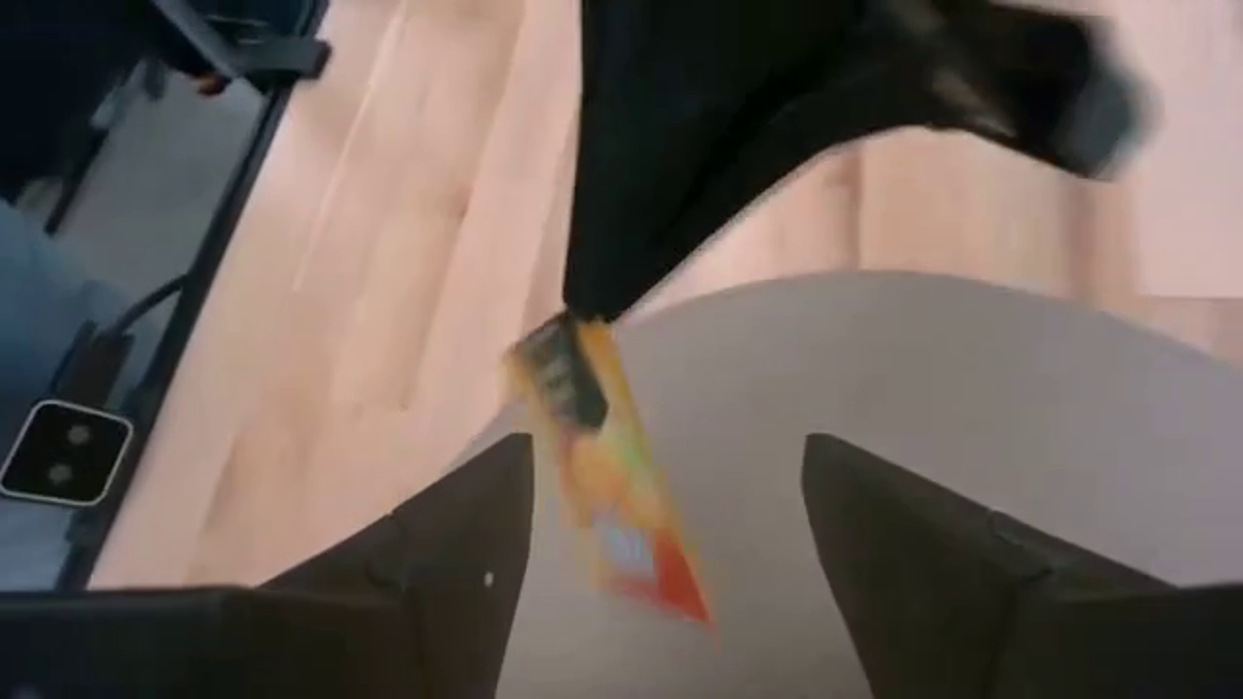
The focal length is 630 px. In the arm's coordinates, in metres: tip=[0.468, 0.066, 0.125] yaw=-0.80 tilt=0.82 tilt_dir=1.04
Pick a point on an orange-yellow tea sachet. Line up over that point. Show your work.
Orange-yellow tea sachet: pixel (606, 472)
Spot straight below the gripper: (746, 550)
Gap right in the image: about -0.020 m
Gap up in the image: about 0.005 m
Image right, in the arm's axes = (cos(yaw), sin(yaw)) = (cos(-0.80), sin(-0.80)) = (0.697, -0.717)
Image up, in the arm's axes = (-sin(yaw), cos(yaw)) = (0.717, 0.697)
Move = gap right * image right + gap up * image up = -0.020 * (0.697, -0.717) + 0.005 * (0.717, 0.697) = (-0.010, 0.018) m
New position = tip + move = (0.468, 0.066) + (-0.010, 0.018) = (0.458, 0.084) m
Distance to move = sqrt((-0.010)^2 + 0.018^2) = 0.021 m
Lined up already (within 0.02 m)? 0.021 >= 0.02, so no
